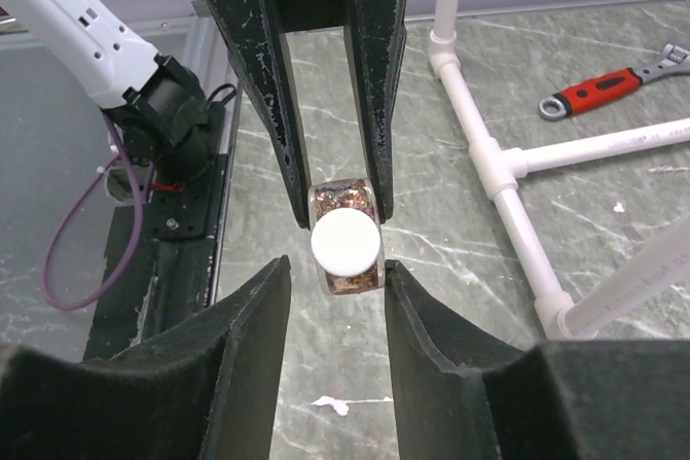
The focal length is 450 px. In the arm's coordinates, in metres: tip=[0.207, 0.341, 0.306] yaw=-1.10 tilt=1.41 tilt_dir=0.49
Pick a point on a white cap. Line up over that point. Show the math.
White cap: at (345, 238)
Where the gripper would land: (334, 267)
Gap right in the picture ≈ 0.006 m
Gap up in the picture ≈ -0.003 m
Picture right, in the arm's axes = (cos(yaw), sin(yaw)) = (cos(-1.10), sin(-1.10)) = (0.454, -0.891)
Picture up, in the arm's axes = (-sin(yaw), cos(yaw)) = (0.891, 0.454)
Move = gap right * picture right + gap up * picture up = 0.006 * (0.454, -0.891) + (-0.003) * (0.891, 0.454) = (0.000, -0.007) m
Goal = tip + move = (0.207, 0.341) + (0.000, -0.007) = (0.207, 0.334) m
Distance to move = sqrt(0.000^2 + (-0.007)^2) = 0.007 m
Lined up already (within 0.02 m)? 0.007 < 0.02, so yes
